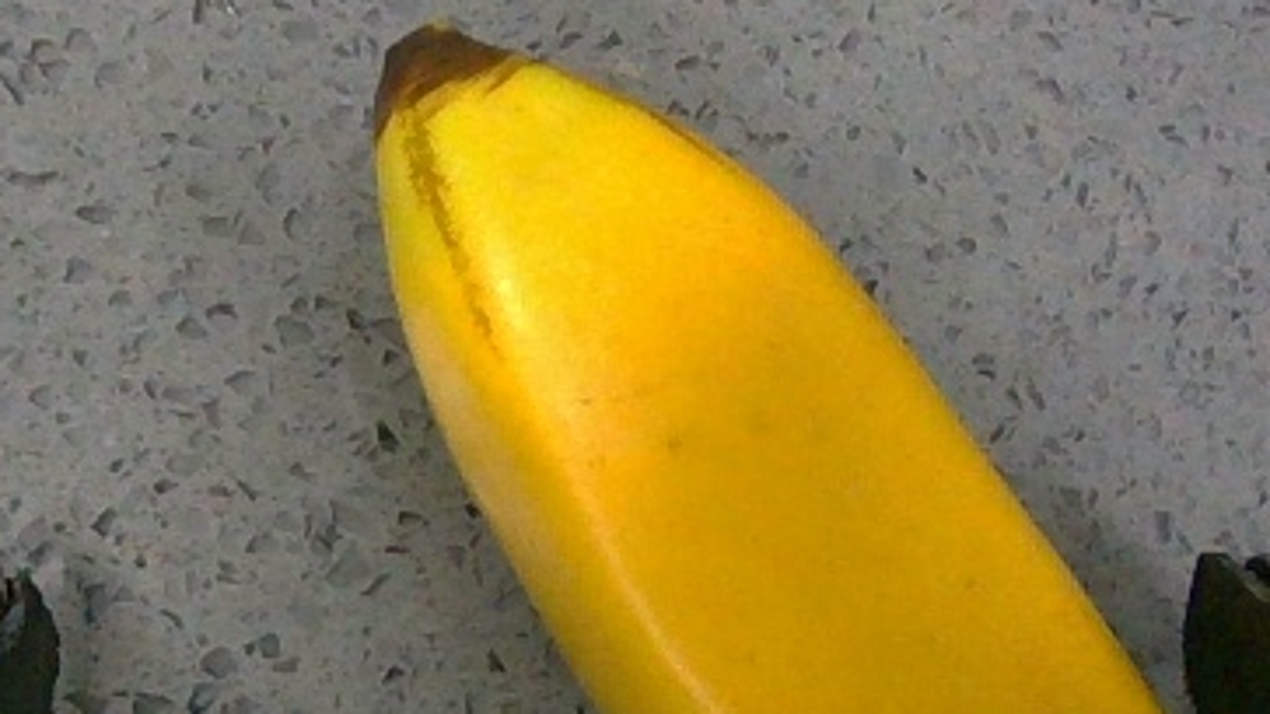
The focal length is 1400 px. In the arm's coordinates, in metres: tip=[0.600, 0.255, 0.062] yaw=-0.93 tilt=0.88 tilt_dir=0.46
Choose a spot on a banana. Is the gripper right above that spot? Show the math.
Banana: pixel (813, 589)
Going straight down, the gripper lands at: (569, 602)
Error right in the image ≈ 0.015 m
Error up in the image ≈ 0.000 m
Image right, in the arm's axes = (cos(yaw), sin(yaw)) = (cos(-0.93), sin(-0.93)) = (0.598, -0.802)
Image up, in the arm's axes = (-sin(yaw), cos(yaw)) = (0.802, 0.598)
Move = error right * image right + error up * image up = 0.015 * (0.598, -0.802) + 0.000 * (0.802, 0.598) = (0.009, -0.012) m
New position = tip + move = (0.600, 0.255) + (0.009, -0.012) = (0.609, 0.243) m
Length of the move = sqrt(0.009^2 + (-0.012)^2) = 0.015 m
Lined up (within 0.02 m)? 0.015 < 0.02, so yes
